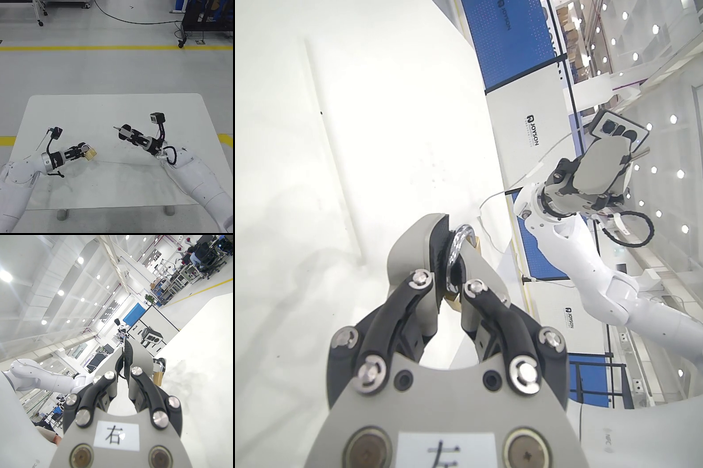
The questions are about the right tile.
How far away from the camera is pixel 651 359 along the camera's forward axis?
15.354 feet

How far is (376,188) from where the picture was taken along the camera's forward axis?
0.669ft

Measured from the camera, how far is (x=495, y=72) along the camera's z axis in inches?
110.94

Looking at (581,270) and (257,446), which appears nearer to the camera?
(257,446)

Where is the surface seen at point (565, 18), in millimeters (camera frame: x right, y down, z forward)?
(2065, -4549, 4282)

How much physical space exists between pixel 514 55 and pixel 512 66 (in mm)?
132

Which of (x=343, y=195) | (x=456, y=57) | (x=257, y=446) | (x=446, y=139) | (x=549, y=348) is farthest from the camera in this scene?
(x=456, y=57)

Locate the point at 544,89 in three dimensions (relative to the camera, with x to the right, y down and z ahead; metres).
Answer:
(0.946, -1.807, 2.652)

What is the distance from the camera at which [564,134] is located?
2737 mm

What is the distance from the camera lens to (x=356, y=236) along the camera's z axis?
178mm

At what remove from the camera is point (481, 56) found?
2799mm

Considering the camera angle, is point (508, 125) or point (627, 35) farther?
point (627, 35)

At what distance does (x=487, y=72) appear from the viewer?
9.361 ft

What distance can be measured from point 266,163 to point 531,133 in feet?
10.393

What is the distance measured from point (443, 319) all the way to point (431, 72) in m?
0.391

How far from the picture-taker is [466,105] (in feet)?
1.539

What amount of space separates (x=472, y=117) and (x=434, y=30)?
17.9 cm

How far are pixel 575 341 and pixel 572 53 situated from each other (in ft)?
19.148

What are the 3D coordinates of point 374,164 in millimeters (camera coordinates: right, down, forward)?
(-95, -70, 204)

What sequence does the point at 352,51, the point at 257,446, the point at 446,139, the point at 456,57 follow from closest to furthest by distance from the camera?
1. the point at 257,446
2. the point at 352,51
3. the point at 446,139
4. the point at 456,57

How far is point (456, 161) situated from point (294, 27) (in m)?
0.274

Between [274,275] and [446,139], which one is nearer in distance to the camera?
[274,275]

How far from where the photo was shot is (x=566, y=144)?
2.773 m
